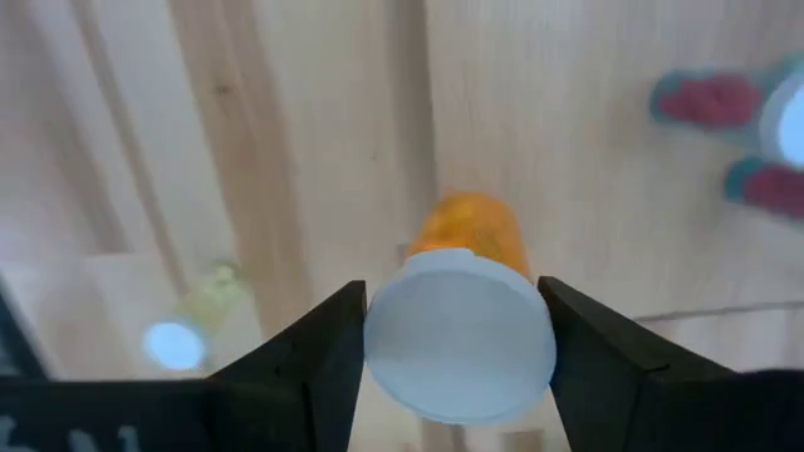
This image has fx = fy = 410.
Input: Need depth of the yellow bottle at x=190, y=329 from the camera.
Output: 180 mm
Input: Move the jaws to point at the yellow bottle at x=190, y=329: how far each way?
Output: 108 mm left; 50 mm down
